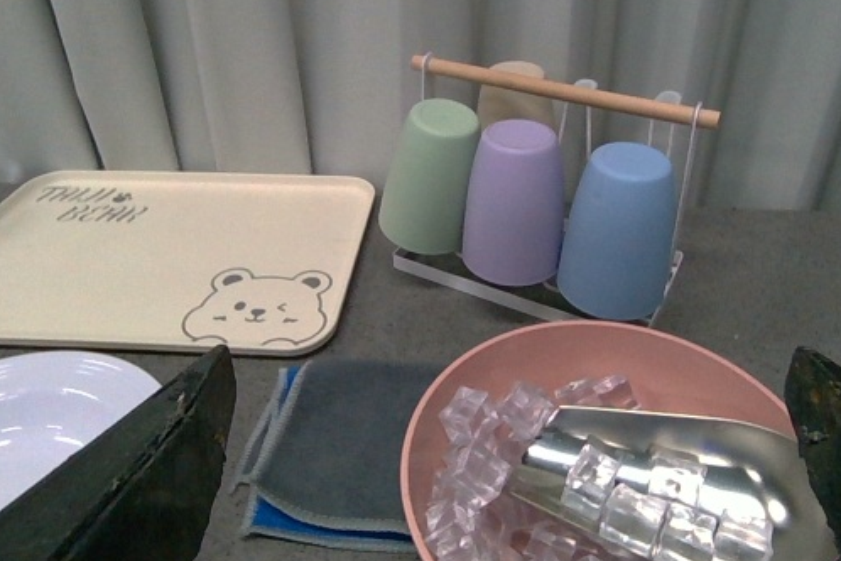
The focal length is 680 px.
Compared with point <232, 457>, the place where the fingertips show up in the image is higher.
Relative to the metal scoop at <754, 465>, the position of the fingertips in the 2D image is higher.
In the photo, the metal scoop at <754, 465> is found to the right of the gripper.
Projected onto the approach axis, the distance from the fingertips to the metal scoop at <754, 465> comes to 13.4 centimeters.
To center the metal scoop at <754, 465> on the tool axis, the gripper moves 13.6 centimeters right and 18.6 centimeters down.
